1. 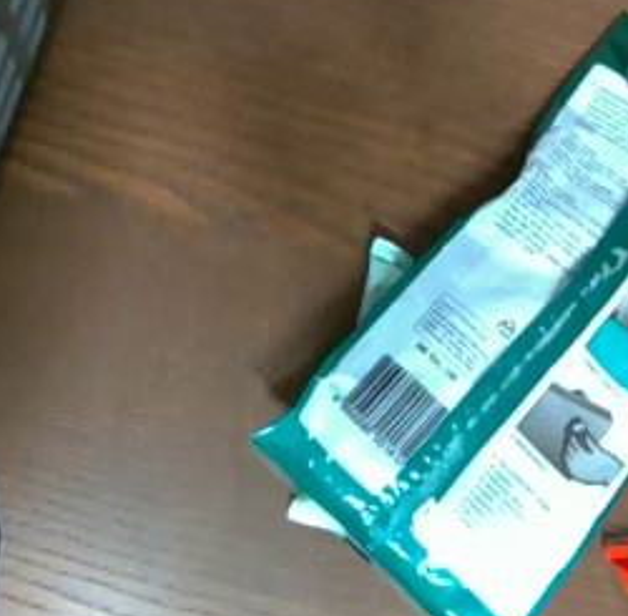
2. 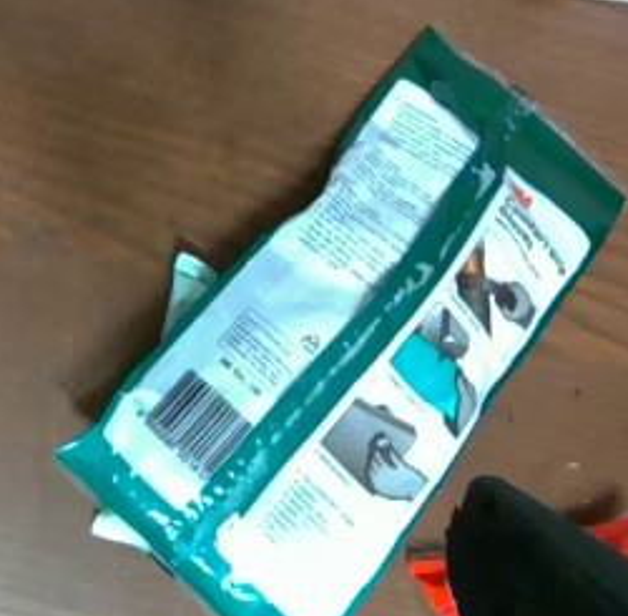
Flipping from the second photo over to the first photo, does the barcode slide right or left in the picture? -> right
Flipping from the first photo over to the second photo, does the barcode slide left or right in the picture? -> left
